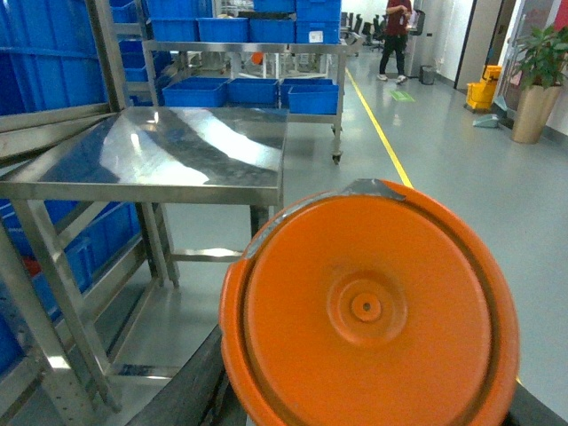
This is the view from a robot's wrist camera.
depth of the round orange cap seen at (369, 311)
Give it in centimetres.
=> 6.6 cm
Estimate how far from the lens the spot at pixel (230, 198) is. Give it in centimetres.
=> 68.5 cm
At what distance from the camera does the spot at pixel (177, 256) appear? Give it in centimetres.
=> 148.4 cm
Give me the depth of the spot at pixel (262, 257). Give it in centimetres.
=> 6.7 cm
how far apart the spot at pixel (230, 198) and the round orange cap seen at (369, 311)
Give it in centimetres.
=> 63.5 cm
Distance of the spot at pixel (403, 404) from the lens? Give it in centimetres.
=> 6.3 cm
